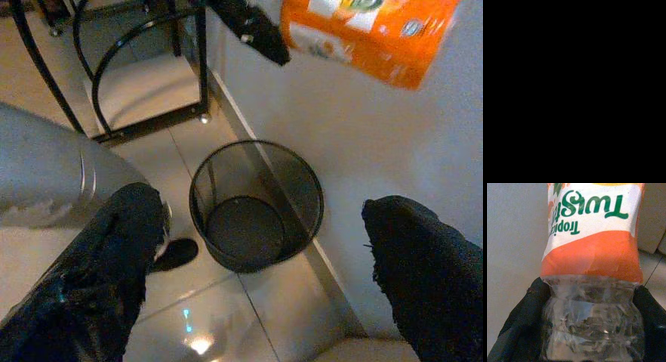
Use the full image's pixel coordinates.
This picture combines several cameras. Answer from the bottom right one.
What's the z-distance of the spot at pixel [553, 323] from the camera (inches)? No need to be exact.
3 in
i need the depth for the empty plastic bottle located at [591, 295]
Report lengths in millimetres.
66 mm
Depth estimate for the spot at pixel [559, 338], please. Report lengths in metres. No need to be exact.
0.07 m
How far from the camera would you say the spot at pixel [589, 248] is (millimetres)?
64 mm
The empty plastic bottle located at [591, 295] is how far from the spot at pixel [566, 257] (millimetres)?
20 mm
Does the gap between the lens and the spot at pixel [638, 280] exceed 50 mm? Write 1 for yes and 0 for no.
1
